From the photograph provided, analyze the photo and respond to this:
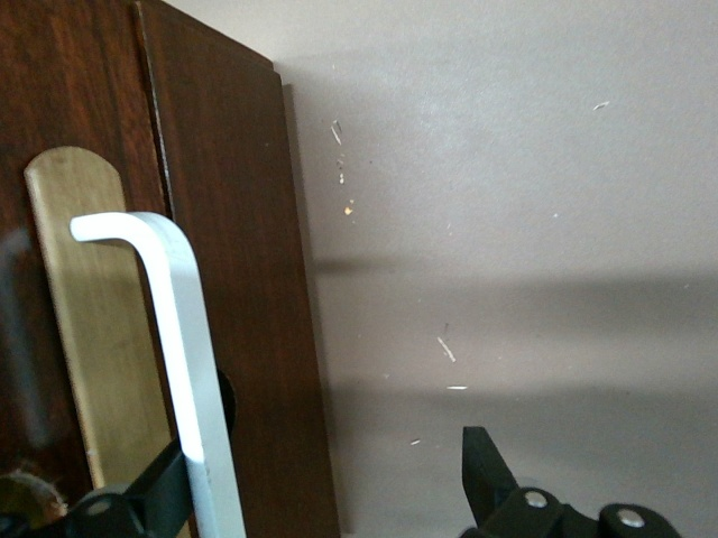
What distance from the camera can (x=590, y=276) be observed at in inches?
8.63

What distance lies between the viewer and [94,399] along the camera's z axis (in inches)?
5.24

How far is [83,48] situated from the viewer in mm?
139

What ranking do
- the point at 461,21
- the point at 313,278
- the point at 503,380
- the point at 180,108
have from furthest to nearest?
the point at 313,278, the point at 503,380, the point at 461,21, the point at 180,108

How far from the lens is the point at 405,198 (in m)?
0.246

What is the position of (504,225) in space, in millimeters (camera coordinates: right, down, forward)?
(75, -25, 230)

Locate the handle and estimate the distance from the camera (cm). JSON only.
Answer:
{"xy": [192, 371], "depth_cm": 12.7}

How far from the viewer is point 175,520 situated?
0.126 m

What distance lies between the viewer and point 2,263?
0.117 m

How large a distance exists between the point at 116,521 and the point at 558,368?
8.29 inches

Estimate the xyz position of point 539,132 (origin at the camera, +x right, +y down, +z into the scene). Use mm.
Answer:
(88, -70, 216)

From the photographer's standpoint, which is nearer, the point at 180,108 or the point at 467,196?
the point at 180,108

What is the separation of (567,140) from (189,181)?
17.7 cm

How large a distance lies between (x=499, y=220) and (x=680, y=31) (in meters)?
0.110

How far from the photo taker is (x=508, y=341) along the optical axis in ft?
0.786

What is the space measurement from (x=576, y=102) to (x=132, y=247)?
20.4cm

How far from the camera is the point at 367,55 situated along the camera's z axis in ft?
0.783

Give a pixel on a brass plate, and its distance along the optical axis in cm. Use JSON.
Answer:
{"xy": [102, 337], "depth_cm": 13.7}

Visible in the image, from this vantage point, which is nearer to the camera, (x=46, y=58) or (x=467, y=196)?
(x=46, y=58)
